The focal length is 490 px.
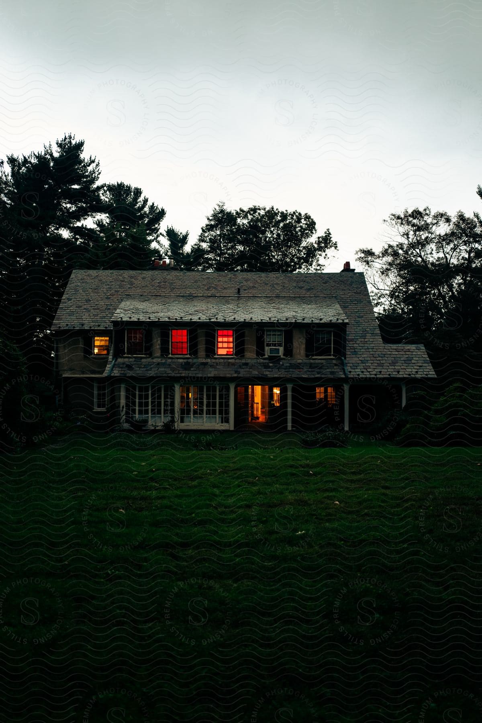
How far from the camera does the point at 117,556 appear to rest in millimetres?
6855

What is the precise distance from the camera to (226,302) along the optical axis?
23156 millimetres

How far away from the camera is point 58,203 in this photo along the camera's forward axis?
3703 centimetres

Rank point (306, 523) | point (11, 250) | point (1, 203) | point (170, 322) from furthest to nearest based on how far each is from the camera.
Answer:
point (1, 203), point (11, 250), point (170, 322), point (306, 523)

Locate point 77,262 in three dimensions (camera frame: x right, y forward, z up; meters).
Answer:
(-10.94, 33.03, 6.61)

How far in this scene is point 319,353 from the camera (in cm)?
2169

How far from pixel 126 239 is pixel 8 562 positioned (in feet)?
101

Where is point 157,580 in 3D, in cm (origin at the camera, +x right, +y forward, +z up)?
(-105, 621, -276)

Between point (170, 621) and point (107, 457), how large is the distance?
8.17m

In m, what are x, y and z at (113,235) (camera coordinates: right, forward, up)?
(-9.03, 34.78, 8.91)

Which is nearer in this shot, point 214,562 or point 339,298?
point 214,562

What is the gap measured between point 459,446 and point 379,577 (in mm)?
9331

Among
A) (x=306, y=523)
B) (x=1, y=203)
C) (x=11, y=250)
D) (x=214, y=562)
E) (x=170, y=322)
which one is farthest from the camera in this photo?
(x=1, y=203)

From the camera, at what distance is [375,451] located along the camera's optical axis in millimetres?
14125

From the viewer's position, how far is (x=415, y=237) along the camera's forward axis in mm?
32719

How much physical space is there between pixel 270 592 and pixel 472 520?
12.8ft

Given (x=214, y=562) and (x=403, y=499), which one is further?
(x=403, y=499)

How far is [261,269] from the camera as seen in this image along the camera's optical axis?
3856cm

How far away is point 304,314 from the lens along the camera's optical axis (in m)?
21.7

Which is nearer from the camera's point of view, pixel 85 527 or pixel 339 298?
pixel 85 527

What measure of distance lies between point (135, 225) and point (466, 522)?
40.6m

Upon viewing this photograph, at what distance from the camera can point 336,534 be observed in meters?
7.52

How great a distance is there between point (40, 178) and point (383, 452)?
1310 inches
